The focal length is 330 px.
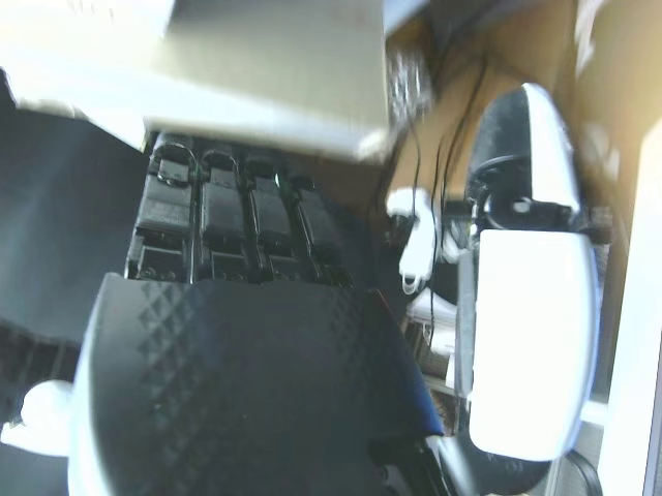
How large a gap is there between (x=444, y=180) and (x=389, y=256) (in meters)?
0.229

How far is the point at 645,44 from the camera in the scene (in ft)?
1.586

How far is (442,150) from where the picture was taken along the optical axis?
2.099ft

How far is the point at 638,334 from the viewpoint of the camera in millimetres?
473

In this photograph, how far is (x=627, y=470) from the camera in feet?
1.346

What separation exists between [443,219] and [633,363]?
37.5cm

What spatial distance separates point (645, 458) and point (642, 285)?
0.257 m

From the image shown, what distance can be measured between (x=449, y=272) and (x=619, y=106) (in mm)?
455

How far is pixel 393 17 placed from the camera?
0.313 metres

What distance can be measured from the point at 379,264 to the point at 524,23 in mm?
576

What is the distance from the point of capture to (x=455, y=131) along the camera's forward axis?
62.6 cm

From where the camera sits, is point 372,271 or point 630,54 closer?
point 630,54

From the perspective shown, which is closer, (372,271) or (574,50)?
(574,50)

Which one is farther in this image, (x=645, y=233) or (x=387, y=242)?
(x=387, y=242)

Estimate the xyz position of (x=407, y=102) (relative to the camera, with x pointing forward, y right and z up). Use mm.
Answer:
(718, 164, 363)

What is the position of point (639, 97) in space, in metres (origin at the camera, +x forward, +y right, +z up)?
(0.544, 0.548, 0.302)

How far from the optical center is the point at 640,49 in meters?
0.492

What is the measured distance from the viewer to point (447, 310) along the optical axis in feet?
2.747

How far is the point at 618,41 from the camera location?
1.662 ft

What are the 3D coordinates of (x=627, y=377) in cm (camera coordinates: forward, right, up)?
(47.2, 44.8, -16.9)

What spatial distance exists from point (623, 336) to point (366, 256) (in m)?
0.511
